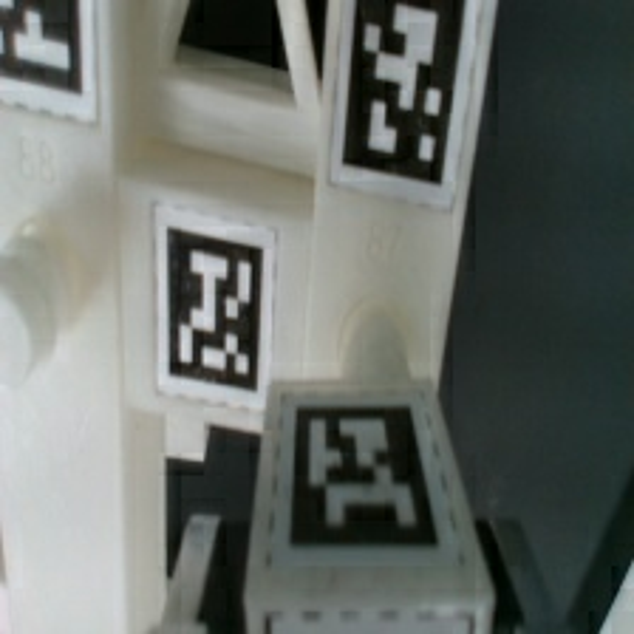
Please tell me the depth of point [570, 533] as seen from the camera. It's about 0.233 m away.
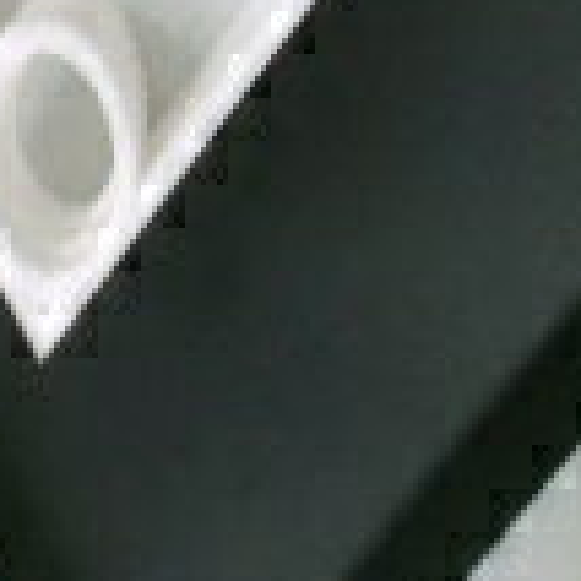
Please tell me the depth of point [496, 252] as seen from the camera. It's about 0.204 m away.
